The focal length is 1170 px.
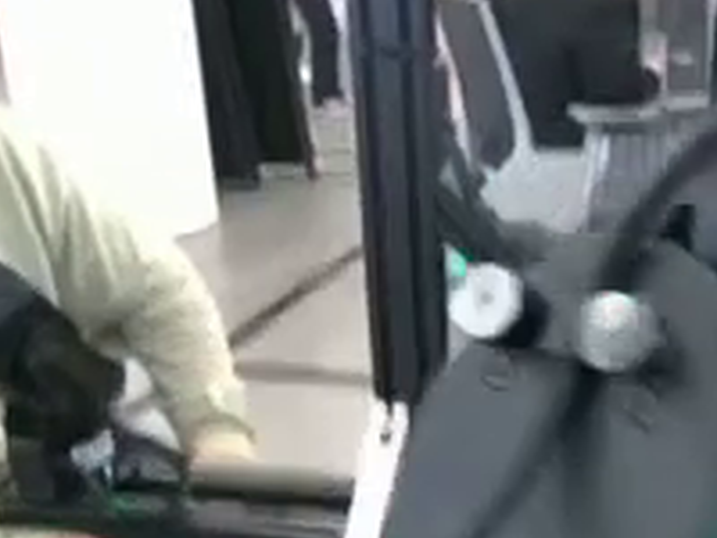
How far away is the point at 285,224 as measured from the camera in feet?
15.429

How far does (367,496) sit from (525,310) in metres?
0.449

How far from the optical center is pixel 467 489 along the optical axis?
0.668 feet

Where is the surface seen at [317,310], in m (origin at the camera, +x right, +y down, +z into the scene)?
(-0.107, 0.131, 3.649)

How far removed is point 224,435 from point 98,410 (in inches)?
24.64

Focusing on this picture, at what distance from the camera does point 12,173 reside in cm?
124.7

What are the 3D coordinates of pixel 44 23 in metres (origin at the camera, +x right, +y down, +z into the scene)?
(-0.955, -0.762, 4.137)

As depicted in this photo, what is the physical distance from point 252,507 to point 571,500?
57.0cm

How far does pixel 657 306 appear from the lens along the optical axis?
20.3 centimetres

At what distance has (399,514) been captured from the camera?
0.690 ft

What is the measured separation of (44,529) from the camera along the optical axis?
0.772 metres

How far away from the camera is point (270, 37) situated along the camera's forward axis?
464.6 cm

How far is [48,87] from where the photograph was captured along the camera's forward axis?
417.9cm

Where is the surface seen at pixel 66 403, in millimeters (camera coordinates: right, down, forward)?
(-168, 82, 738)

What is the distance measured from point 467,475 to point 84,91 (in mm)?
4145

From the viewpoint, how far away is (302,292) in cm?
382.2
